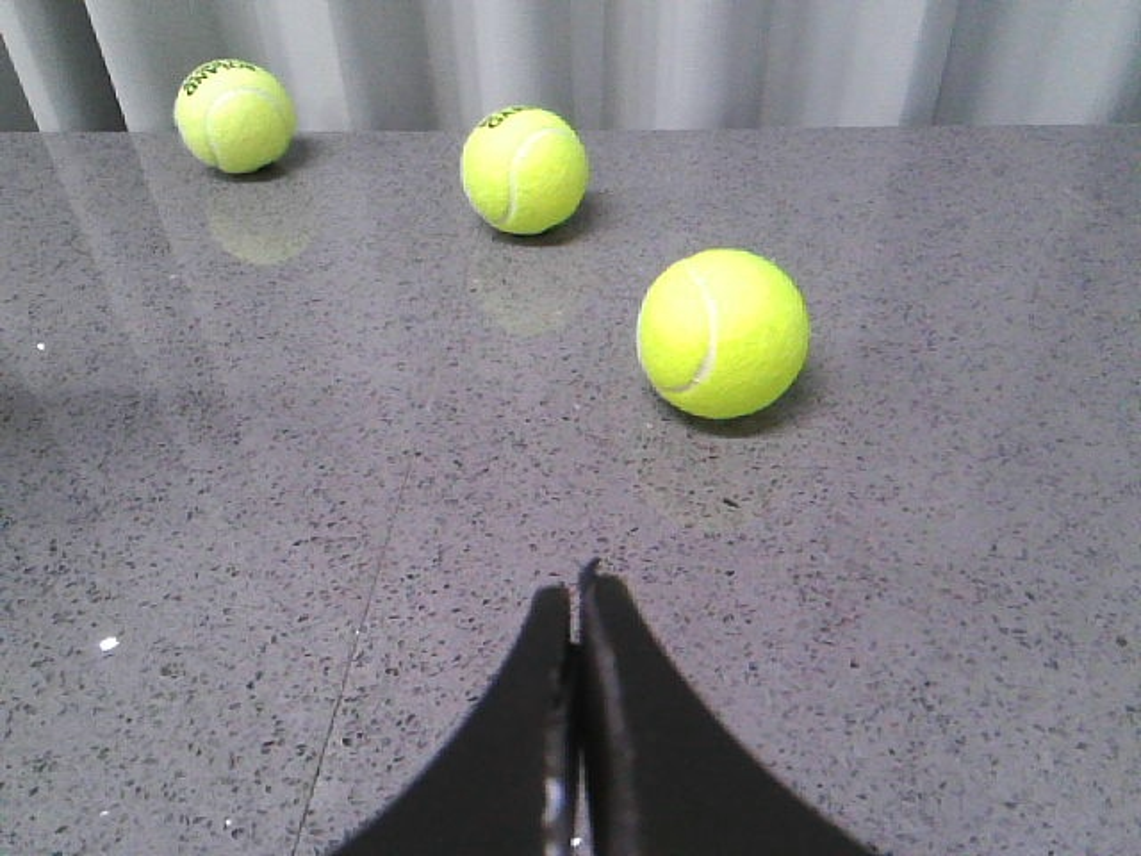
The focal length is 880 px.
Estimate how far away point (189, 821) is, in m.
0.235
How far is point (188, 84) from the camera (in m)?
0.527
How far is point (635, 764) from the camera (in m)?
0.073
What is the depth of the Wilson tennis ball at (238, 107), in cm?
53.0
